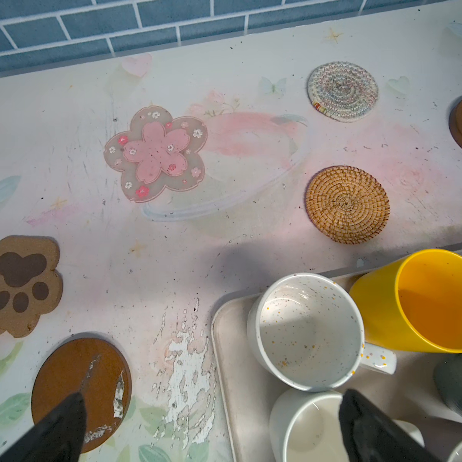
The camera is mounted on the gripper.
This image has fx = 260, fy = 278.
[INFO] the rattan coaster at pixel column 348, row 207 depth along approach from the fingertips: 0.265 m
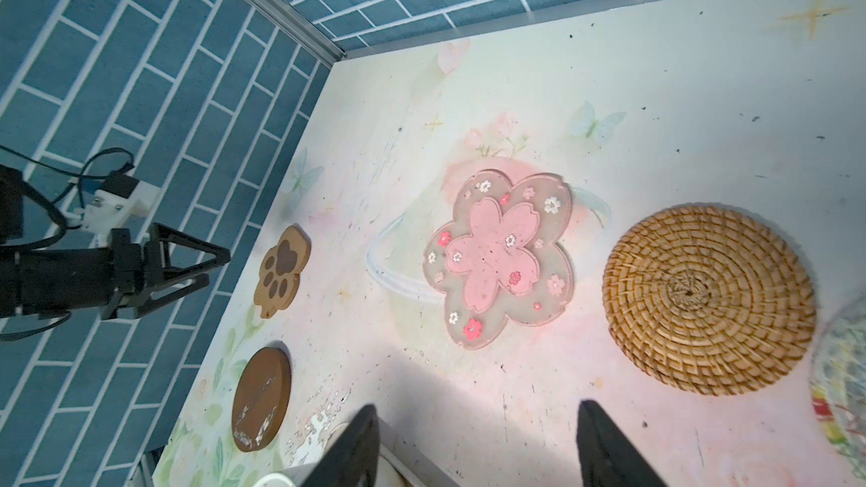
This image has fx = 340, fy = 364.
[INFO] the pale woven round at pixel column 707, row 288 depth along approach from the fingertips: 0.109 m
